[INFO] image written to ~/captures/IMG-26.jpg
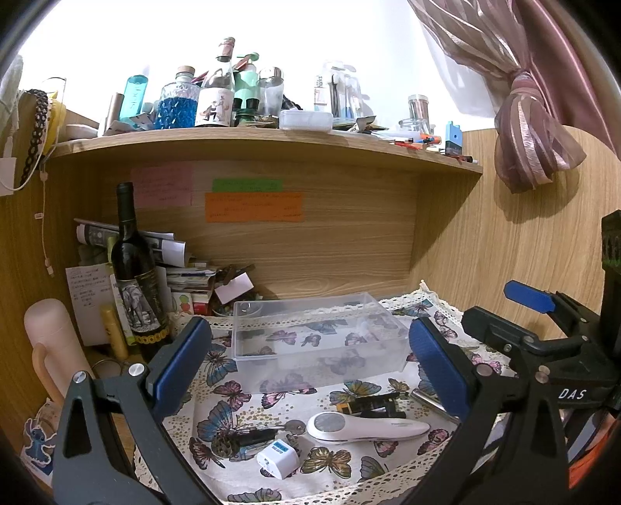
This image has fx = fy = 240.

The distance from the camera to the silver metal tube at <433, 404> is 9.8 inches.
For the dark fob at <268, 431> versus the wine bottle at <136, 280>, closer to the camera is the dark fob.
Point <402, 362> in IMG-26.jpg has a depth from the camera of 13.2 inches.
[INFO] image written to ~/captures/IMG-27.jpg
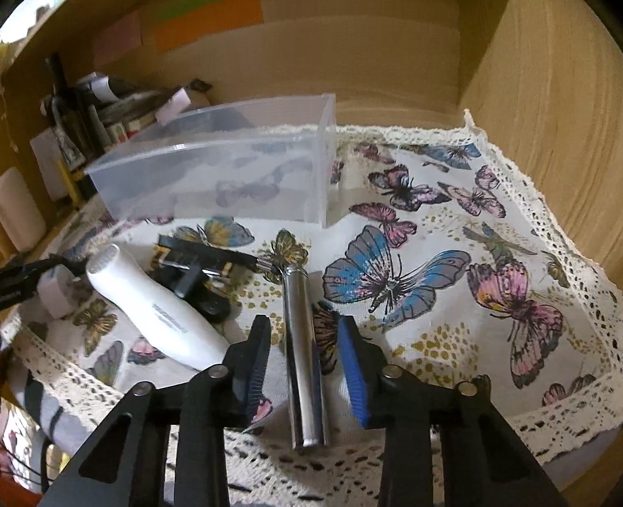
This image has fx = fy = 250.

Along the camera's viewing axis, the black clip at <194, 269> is 5.6 inches out.
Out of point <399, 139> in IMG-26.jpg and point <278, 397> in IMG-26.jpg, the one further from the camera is point <399, 139> in IMG-26.jpg.
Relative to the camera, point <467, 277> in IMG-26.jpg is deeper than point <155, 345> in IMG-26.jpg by 5.5 inches.
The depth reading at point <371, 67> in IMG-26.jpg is 19.3 inches.
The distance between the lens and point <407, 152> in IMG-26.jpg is 12.5 inches.
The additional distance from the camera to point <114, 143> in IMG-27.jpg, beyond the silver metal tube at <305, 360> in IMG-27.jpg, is 7.9 inches.
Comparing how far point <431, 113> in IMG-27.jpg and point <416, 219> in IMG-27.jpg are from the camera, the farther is point <431, 113> in IMG-27.jpg.
